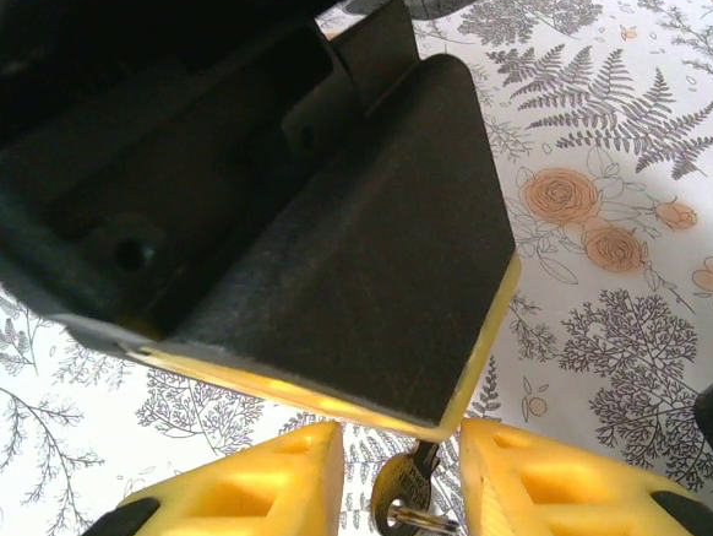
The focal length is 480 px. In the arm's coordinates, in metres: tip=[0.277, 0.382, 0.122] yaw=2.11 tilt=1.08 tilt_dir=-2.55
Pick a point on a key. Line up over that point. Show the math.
Key: at (399, 501)
Spot straight below the gripper: (401, 442)
Offset right in the picture ≈ -0.001 m
Offset up in the picture ≈ -0.010 m
Picture right, in the arm's axes = (cos(yaw), sin(yaw)) = (cos(2.11), sin(2.11)) = (-0.513, 0.858)
Picture up, in the arm's axes = (-sin(yaw), cos(yaw)) = (-0.858, -0.513)
Move = offset right · picture right + offset up · picture up = -0.001 · (-0.513, 0.858) + (-0.010) · (-0.858, -0.513) = (0.009, 0.004) m
Target = tip + move = (0.277, 0.382) + (0.009, 0.004) = (0.286, 0.386) m
Length of the move = √(0.009² + 0.004²) = 0.010 m
Lined up before moving (within 0.02 m)? 0.010 < 0.02, so yes
